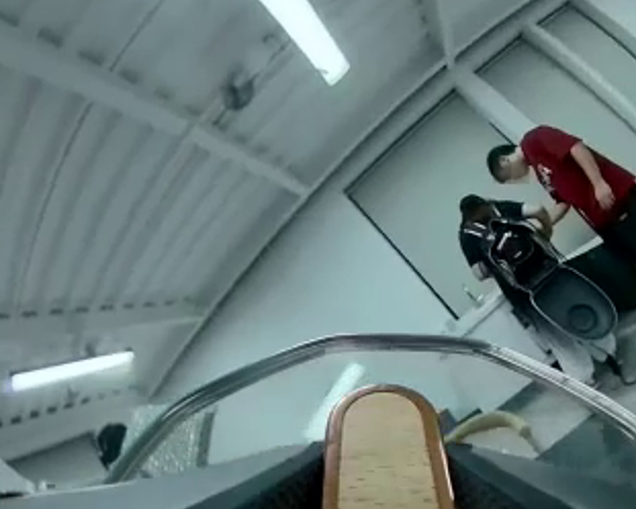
Query: Need to know the nearer one: the point at (111, 309) or the point at (168, 195).
Result: the point at (168, 195)
Query: Compute the depth of the point at (395, 115) in camera coordinates. (Unit: m)
Result: 3.00 m
Query: What's the camera depth reading for the point at (342, 232), in m?
Result: 3.16 m
Query: Where along the depth axis is the point at (585, 178), counting from the camera, in m?
Result: 1.25 m
Query: please estimate depth for the point at (342, 209)
(Unit: m)
Result: 3.18 m
Query: Determine whether the point at (602, 115) is located at a distance greater than 4 m from the camera. True or false?
Result: false
